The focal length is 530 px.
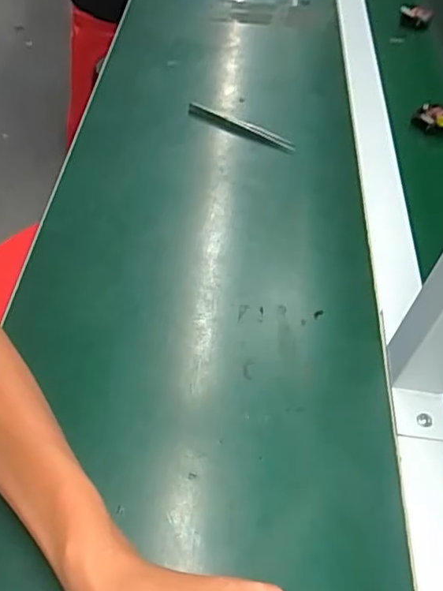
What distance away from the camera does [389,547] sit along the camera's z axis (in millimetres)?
323

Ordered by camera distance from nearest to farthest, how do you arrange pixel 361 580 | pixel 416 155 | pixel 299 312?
pixel 361 580 < pixel 299 312 < pixel 416 155

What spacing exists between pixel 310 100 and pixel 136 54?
217 mm

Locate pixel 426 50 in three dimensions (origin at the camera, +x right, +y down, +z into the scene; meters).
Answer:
(0.281, -0.330, 0.856)

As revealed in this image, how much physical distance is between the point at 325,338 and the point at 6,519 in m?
0.27

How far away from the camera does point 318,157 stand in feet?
1.98

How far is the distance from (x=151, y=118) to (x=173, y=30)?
188mm

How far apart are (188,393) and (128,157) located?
11.72 inches

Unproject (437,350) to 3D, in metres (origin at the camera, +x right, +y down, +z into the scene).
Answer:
(0.144, 0.040, 0.374)

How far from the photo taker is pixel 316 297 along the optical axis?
46.0cm

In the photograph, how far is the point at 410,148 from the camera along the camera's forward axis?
2.271ft

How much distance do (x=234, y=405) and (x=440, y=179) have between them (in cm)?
45.5

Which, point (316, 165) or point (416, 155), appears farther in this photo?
point (416, 155)

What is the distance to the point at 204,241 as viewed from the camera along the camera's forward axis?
1.617 feet

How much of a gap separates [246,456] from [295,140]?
38.3 centimetres

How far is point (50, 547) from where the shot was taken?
24.8 centimetres

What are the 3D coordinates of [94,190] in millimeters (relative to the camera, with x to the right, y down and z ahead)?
(-124, -97, 529)

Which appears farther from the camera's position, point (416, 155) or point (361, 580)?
point (416, 155)

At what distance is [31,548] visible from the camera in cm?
28.3

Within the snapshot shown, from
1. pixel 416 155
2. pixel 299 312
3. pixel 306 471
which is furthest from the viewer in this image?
pixel 416 155

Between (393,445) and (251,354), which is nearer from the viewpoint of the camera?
(393,445)

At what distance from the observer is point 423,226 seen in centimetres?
74.0

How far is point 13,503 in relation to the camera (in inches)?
10.87
